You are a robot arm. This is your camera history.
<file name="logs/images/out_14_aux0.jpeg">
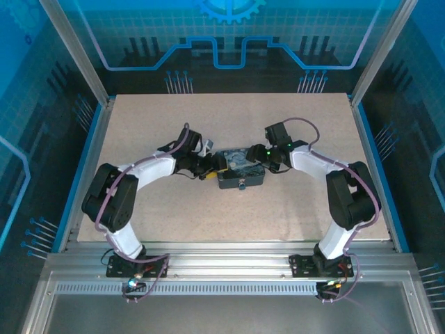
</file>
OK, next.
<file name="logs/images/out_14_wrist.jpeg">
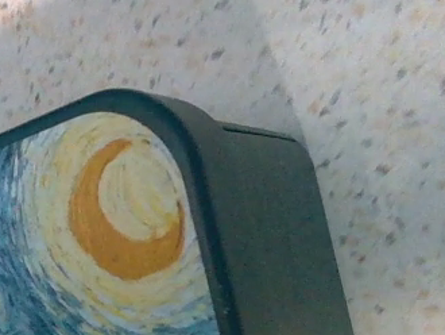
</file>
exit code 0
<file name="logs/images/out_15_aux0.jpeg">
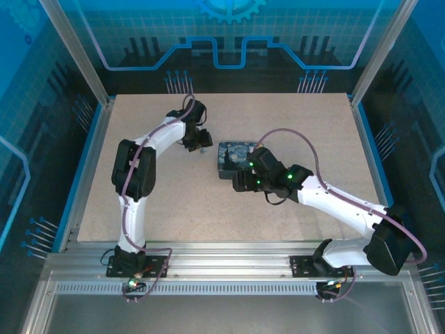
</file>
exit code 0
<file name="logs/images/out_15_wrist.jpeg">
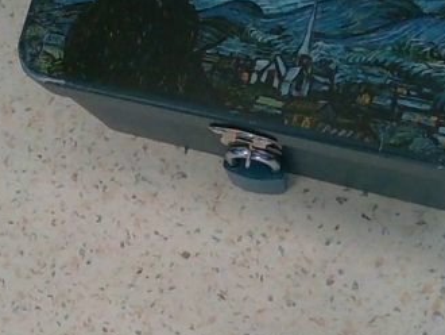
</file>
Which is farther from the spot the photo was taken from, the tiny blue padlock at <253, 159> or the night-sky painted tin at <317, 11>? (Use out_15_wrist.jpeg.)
The tiny blue padlock lies farther out.
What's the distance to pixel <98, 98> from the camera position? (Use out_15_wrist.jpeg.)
Roughly 18.6 centimetres from the viewpoint.
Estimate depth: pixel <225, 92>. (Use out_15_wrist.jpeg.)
I'd estimate 17.1 centimetres.
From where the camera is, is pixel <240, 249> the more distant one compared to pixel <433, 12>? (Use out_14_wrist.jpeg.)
no
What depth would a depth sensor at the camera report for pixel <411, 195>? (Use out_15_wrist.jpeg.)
It's 21.3 centimetres away.
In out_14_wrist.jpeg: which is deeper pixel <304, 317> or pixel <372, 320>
Pixel <372, 320> is the farther one.
